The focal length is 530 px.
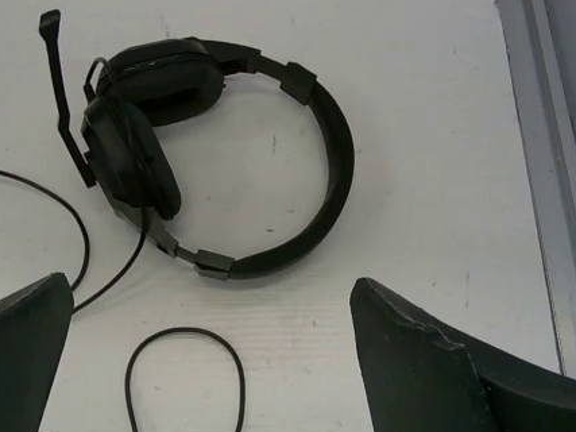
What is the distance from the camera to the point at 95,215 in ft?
1.261

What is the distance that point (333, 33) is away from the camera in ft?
1.466

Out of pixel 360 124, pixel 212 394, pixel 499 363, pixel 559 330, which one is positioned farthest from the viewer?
pixel 360 124

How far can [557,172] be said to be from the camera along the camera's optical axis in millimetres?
426

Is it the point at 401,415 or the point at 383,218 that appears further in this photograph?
the point at 383,218

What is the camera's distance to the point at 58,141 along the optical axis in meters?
0.404

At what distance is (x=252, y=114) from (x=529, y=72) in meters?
0.230

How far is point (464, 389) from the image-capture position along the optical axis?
8.6 centimetres

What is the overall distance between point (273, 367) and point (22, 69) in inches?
12.50

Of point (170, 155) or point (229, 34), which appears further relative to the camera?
point (229, 34)

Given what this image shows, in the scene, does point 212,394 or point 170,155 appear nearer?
point 212,394

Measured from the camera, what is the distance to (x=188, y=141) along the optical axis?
0.408m

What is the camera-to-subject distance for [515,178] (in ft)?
1.341

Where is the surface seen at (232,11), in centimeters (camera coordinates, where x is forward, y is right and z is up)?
(45.1, -4.8, 17.4)

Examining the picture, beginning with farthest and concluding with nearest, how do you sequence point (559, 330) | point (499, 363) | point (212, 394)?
point (559, 330)
point (212, 394)
point (499, 363)

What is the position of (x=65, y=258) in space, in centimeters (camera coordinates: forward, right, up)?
(37.2, -16.3, -3.1)

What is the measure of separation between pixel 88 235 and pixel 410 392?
1.060 ft

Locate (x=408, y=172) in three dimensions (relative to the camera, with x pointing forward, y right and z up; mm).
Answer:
(407, 89, 33)

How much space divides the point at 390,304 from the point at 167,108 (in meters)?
0.285

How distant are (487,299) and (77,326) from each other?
28.6 centimetres

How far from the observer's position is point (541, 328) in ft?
1.218

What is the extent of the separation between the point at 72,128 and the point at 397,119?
0.839ft

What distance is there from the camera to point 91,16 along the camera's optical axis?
44.4 cm
